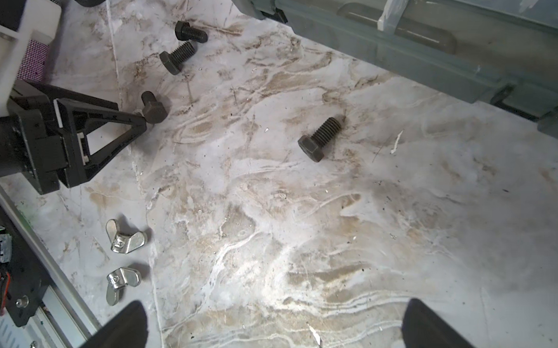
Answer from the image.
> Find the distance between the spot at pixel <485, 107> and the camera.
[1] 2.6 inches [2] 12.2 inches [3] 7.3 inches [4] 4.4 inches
[3] 7.3 inches
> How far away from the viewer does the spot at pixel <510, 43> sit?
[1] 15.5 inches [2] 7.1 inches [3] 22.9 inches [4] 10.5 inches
[2] 7.1 inches
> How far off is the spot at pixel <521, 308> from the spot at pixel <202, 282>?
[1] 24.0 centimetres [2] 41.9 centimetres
[1] 24.0 centimetres
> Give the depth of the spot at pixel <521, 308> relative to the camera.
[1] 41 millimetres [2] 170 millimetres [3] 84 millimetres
[2] 170 millimetres
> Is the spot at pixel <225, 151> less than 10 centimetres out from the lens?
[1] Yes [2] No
[2] No
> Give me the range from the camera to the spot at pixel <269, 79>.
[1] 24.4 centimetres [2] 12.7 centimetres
[1] 24.4 centimetres
